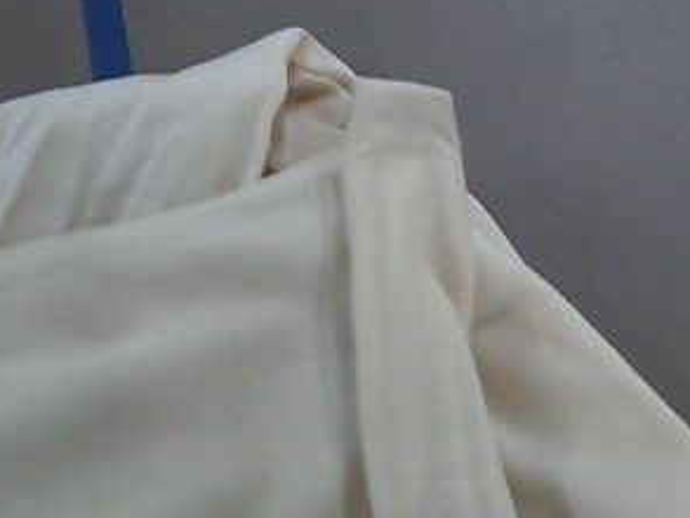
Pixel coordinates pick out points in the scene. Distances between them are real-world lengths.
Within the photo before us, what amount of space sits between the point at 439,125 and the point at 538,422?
76 millimetres

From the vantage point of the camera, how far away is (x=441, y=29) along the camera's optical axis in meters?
0.28

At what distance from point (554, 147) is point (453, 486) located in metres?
0.09

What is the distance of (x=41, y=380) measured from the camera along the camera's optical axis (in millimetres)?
247

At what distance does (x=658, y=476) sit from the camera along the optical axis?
0.753 ft

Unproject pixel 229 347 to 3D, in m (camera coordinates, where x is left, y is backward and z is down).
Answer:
(0.024, -0.246, 0.019)

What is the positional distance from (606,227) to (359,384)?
0.07 m

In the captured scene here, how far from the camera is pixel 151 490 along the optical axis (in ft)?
0.78

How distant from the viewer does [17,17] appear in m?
0.29

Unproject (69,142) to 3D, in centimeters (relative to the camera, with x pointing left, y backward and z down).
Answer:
(6.4, -26.9, -2.8)

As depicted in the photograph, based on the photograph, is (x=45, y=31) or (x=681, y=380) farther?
(x=45, y=31)

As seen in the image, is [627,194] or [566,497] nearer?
[566,497]

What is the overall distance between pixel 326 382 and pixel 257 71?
78 mm

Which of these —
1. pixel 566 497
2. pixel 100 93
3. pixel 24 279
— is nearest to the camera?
pixel 566 497

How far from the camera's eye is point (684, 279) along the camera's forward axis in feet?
0.82

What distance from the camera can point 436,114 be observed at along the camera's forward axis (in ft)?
0.87

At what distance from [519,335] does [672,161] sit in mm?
61

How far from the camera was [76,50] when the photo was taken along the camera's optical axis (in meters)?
0.29

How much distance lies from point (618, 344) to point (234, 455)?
88 millimetres

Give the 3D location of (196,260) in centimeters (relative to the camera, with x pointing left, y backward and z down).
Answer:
(3.3, -25.2, 0.0)

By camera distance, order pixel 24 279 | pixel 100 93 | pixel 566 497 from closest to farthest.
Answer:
1. pixel 566 497
2. pixel 24 279
3. pixel 100 93

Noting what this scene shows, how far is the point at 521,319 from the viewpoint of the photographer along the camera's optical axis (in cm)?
24.3

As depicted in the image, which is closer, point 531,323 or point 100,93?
point 531,323
